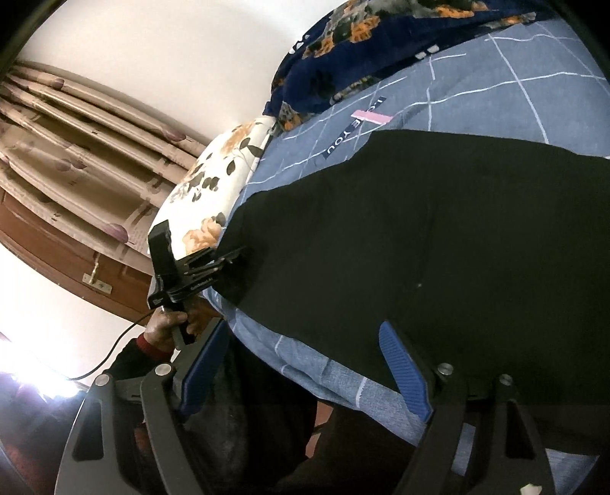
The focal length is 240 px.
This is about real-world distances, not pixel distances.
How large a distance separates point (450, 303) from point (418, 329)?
2.6cm

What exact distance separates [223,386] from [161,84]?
44.43 inches

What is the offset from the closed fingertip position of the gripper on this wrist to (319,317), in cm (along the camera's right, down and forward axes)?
(1.2, 1.5, 7.0)

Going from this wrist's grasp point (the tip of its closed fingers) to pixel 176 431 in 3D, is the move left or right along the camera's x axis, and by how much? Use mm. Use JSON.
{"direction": "left", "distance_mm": 37}

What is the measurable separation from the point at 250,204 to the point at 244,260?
95 millimetres

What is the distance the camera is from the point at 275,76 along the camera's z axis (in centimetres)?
55.7

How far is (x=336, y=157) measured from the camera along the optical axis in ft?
1.074

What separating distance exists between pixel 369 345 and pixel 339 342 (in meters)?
0.027

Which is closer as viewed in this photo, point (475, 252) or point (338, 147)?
point (475, 252)

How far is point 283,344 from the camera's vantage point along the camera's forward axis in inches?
9.31

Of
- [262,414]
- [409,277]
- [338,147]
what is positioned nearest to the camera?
[409,277]

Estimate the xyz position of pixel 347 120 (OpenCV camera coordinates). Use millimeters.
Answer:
(75, -241, 354)

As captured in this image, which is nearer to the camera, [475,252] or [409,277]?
[475,252]

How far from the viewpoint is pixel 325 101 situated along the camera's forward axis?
43.3 centimetres

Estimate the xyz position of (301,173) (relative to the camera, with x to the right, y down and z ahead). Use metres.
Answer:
(-0.003, -0.153, 0.399)

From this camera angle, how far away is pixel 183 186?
0.784 metres

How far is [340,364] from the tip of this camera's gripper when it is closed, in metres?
0.065

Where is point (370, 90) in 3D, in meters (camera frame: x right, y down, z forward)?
(0.124, -0.313, 0.340)

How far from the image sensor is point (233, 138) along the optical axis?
0.758 m

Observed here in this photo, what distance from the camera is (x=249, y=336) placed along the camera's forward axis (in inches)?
11.95

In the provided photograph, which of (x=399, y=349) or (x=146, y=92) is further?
(x=146, y=92)

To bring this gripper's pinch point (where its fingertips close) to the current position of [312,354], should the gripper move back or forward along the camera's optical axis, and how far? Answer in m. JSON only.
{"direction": "forward", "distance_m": 0.069}

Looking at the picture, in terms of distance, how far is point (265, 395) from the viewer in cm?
27.0

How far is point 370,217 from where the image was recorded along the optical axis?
0.655 feet

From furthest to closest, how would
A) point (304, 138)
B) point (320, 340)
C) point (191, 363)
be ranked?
point (304, 138), point (320, 340), point (191, 363)

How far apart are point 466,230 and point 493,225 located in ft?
0.068

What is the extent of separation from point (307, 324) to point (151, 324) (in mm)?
312
